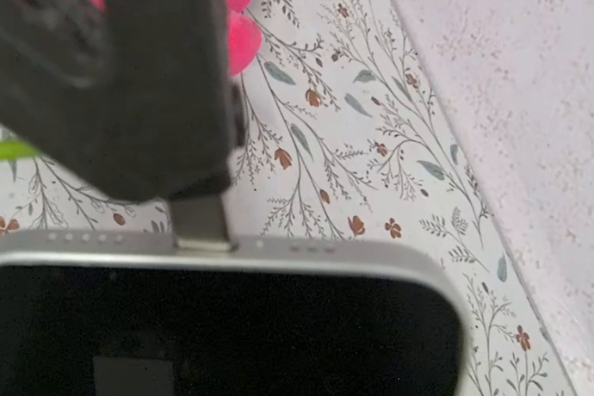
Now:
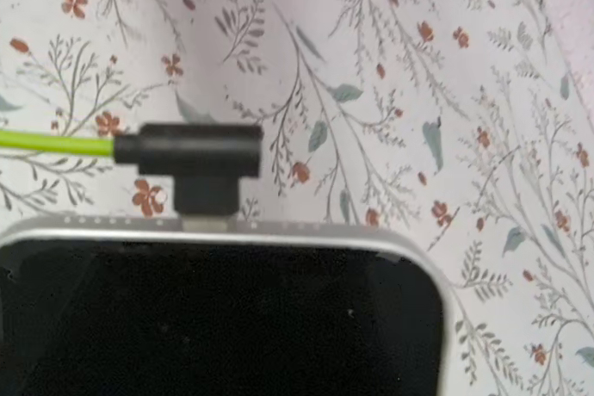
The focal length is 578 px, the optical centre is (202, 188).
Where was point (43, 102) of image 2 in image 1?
out of view
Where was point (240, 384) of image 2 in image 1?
moved
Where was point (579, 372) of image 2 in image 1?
out of view
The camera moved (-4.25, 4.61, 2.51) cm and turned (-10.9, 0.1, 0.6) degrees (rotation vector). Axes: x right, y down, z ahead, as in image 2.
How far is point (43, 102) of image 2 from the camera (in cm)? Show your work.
In image 1: out of view, so can't triangulate
Depth ≈ 25.5 cm
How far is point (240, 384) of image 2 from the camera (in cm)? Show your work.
In image 1: it moved, so can't triangulate
Depth ≈ 9.4 cm
